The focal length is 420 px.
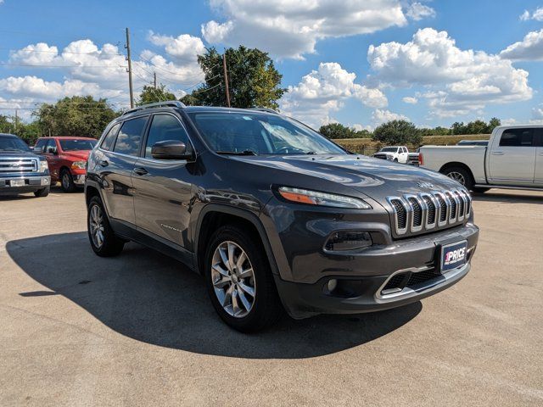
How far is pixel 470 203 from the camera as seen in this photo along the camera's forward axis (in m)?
3.37

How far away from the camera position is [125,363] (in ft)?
8.96

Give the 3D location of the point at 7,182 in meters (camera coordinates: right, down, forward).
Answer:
(-6.68, -0.53, 10.63)

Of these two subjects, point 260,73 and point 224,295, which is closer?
point 224,295

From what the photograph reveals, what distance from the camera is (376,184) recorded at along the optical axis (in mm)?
2758

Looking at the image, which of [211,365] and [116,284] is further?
[116,284]

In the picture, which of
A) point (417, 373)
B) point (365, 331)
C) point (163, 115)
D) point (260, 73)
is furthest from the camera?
point (260, 73)

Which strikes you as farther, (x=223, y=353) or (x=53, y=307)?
(x=53, y=307)

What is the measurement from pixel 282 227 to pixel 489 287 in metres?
2.65

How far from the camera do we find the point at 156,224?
3.98 m

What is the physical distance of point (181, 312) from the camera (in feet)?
11.6

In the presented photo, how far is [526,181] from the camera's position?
11.0 m

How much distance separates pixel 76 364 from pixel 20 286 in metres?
2.01

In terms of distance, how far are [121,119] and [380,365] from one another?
13.3 feet

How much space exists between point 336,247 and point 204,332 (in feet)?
4.25

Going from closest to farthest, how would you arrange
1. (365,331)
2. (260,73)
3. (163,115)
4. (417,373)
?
(417,373), (365,331), (163,115), (260,73)

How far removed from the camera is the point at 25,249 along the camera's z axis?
5.80 m

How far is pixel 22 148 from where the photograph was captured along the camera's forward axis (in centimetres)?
1189

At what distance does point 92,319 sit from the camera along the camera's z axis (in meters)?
3.41

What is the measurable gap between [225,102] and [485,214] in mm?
40039

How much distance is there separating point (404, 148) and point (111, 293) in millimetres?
31821

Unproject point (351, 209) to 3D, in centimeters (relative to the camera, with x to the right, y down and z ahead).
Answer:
(49, 3, 255)

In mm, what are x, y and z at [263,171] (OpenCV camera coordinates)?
(-55, -219, 2896)
